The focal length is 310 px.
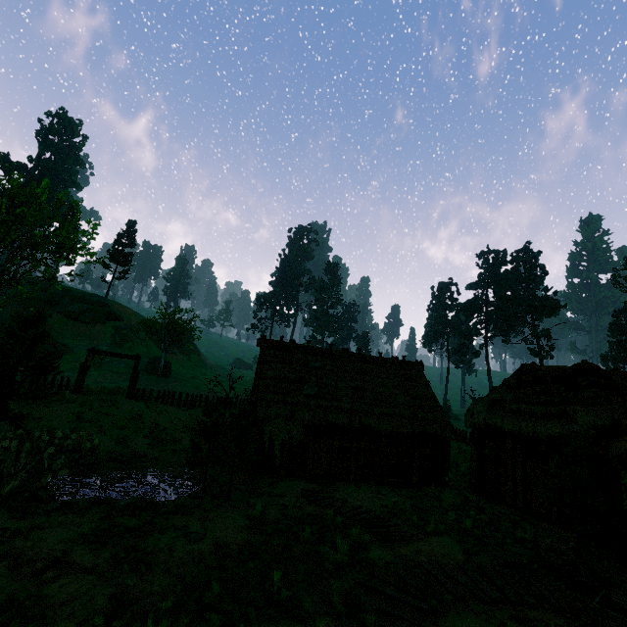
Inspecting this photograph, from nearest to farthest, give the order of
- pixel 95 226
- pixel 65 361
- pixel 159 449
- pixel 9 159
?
pixel 159 449 < pixel 95 226 < pixel 65 361 < pixel 9 159

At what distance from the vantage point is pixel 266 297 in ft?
230

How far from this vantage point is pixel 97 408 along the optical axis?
73.0ft

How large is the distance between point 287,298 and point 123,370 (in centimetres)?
3734

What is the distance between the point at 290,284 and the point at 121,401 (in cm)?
5028

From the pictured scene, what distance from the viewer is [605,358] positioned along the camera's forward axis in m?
60.6

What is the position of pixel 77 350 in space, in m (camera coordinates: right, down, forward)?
(-33.28, 5.19, 44.28)

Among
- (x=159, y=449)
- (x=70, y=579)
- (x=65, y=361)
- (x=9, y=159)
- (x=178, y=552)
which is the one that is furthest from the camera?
(x=9, y=159)

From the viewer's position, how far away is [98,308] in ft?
168

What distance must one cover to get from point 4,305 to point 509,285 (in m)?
85.9

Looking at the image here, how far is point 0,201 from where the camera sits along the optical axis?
1948cm

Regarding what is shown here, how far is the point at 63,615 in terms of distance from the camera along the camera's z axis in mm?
4910

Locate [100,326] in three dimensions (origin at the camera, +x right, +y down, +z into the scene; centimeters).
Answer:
(-3462, 215, 5094)

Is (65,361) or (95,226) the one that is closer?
(95,226)

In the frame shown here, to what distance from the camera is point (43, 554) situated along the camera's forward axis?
6.48 metres

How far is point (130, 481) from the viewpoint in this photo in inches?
593

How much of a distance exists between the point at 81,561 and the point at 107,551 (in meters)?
0.76

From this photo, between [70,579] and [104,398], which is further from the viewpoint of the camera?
[104,398]

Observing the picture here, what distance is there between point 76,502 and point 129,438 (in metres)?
11.8

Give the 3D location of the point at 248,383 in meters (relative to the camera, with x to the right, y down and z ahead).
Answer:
(-12.90, 13.87, 62.09)

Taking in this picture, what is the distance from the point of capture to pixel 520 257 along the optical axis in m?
66.6

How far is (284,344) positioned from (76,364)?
34.3 metres

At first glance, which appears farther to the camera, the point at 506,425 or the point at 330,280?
the point at 330,280
